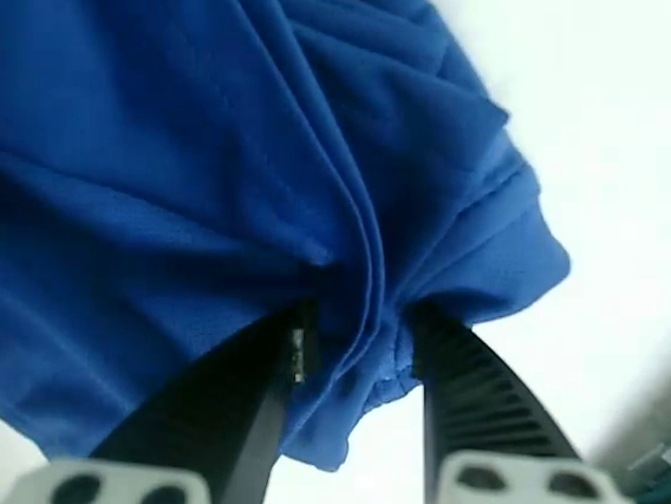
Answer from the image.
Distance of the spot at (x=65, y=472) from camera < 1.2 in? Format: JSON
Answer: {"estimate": false}
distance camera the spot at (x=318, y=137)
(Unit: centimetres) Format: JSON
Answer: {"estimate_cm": 11.9}
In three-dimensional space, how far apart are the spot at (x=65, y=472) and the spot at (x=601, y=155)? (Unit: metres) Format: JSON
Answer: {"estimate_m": 0.123}
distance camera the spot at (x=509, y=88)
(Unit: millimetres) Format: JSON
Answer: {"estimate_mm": 119}
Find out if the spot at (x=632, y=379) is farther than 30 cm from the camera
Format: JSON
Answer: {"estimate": false}
